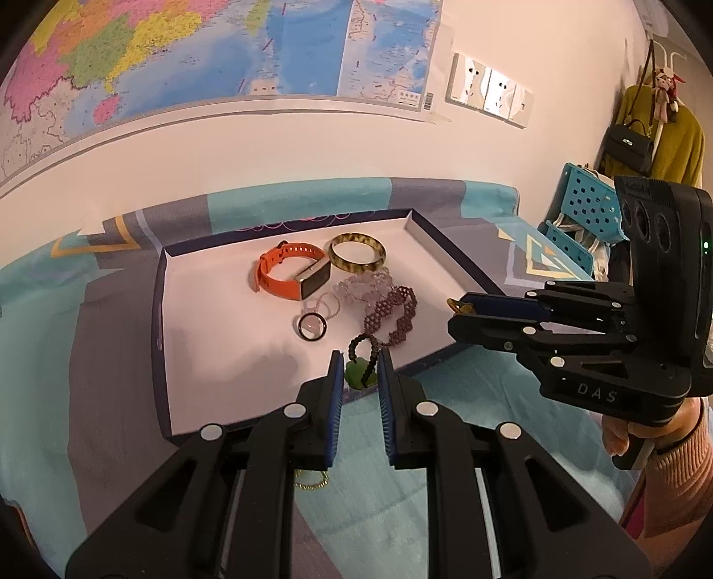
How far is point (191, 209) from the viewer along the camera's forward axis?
10.41 inches

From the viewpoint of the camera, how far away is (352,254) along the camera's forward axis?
0.295 meters

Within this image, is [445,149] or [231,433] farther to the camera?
[445,149]

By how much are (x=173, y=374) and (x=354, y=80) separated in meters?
0.362

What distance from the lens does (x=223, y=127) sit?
24.0cm

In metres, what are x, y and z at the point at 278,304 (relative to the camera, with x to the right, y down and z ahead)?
(-0.068, 0.015, 0.228)

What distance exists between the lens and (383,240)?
324mm

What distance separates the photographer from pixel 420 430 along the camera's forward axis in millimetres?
73

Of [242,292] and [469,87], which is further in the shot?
[469,87]

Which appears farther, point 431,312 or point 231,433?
point 431,312

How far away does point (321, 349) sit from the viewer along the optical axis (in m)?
0.204

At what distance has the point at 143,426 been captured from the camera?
0.127m

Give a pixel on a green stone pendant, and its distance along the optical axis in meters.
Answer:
(358, 373), 0.125 meters

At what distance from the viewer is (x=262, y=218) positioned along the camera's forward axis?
315 millimetres

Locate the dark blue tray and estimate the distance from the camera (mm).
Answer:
[159,358], 145 mm

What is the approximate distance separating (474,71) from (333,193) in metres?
0.314

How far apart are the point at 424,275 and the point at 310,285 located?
127mm

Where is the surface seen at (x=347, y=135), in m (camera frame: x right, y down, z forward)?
(-0.014, -0.198, 0.318)

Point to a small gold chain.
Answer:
[310, 479]

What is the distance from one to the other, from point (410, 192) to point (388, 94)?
15.7 centimetres
